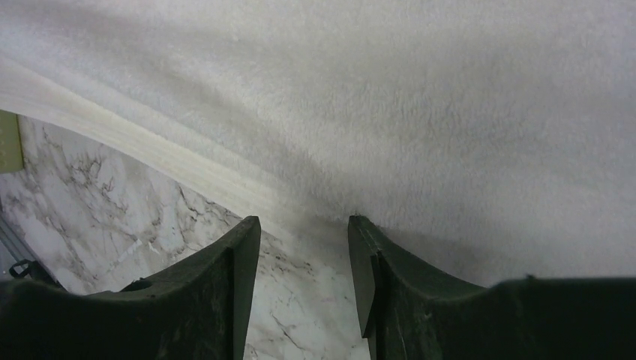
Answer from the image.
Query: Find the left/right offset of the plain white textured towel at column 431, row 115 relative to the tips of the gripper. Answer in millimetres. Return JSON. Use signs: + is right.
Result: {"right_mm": 50}
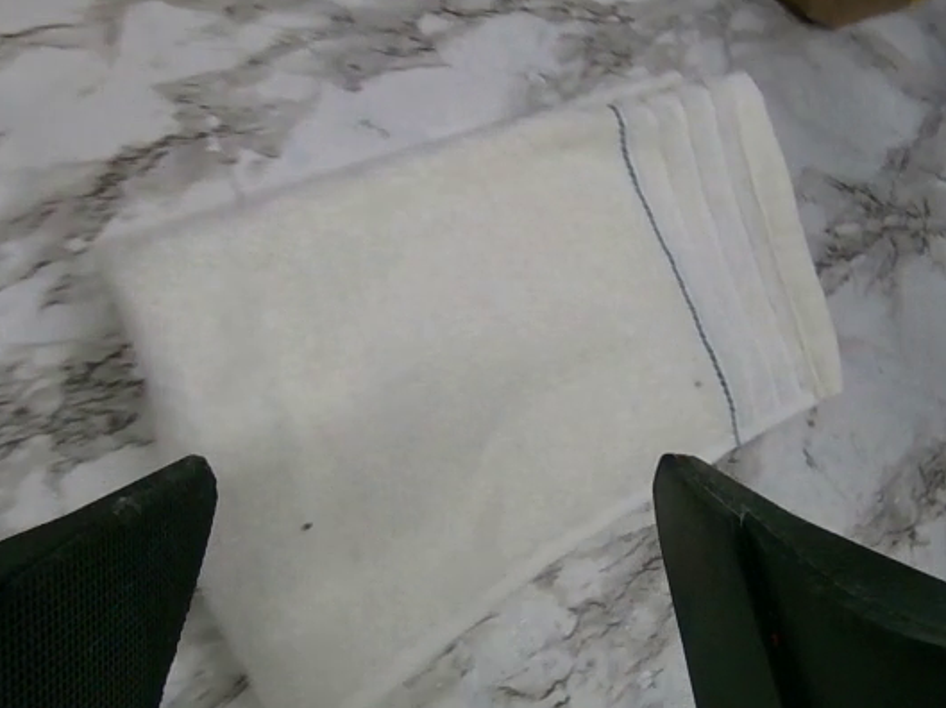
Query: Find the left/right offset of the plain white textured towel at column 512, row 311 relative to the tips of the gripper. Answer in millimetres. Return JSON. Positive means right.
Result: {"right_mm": 24}
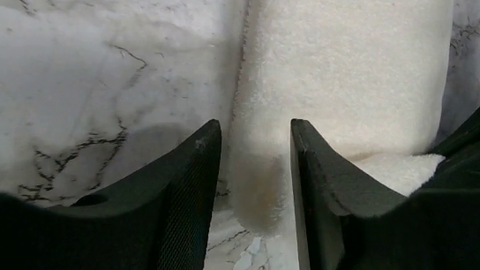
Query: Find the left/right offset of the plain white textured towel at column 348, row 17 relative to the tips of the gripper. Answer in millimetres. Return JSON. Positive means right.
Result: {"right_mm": 47}
